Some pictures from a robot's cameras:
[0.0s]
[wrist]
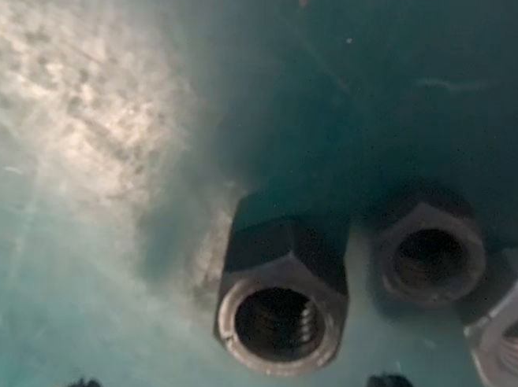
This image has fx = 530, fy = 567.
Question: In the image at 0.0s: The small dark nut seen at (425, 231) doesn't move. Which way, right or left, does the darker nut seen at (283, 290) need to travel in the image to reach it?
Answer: right

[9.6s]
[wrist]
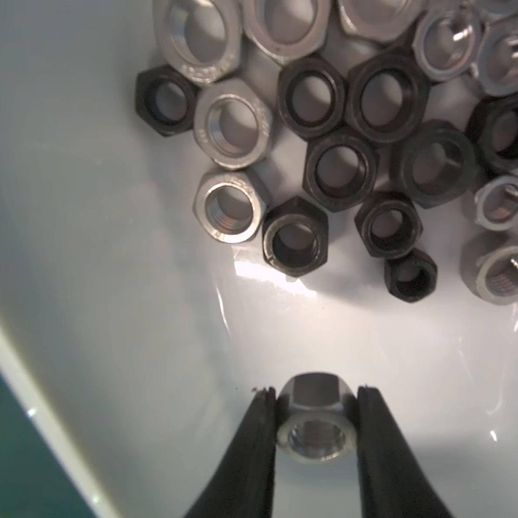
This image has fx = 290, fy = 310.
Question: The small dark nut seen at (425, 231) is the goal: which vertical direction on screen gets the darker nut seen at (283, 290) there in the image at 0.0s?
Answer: up

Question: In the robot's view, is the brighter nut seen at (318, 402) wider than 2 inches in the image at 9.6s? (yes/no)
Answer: no

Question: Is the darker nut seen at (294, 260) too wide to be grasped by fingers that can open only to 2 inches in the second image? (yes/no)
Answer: no

